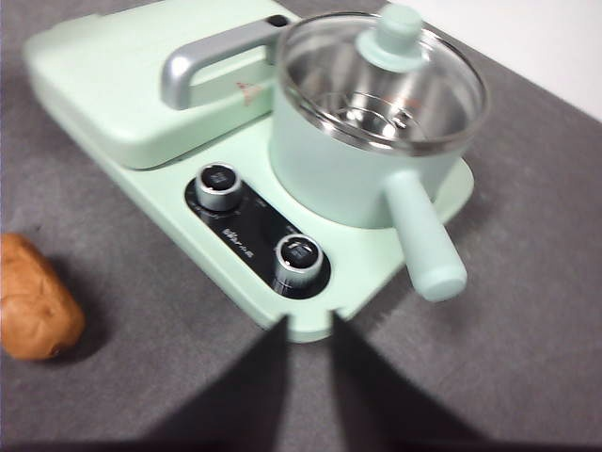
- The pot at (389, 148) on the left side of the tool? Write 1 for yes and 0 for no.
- 0
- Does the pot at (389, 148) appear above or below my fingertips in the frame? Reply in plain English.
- The pot at (389, 148) appears above the fingertips in the frame.
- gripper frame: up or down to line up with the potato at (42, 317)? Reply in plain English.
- You'd move down.
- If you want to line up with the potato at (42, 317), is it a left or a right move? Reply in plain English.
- Going by the photo, left.
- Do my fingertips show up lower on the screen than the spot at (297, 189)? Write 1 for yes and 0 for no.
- 1.
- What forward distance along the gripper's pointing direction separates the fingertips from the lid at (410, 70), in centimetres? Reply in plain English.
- 20.4 cm more.
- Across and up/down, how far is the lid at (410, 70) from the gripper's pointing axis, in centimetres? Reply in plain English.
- The gripper should go 6.9 cm right and 6.5 cm up.
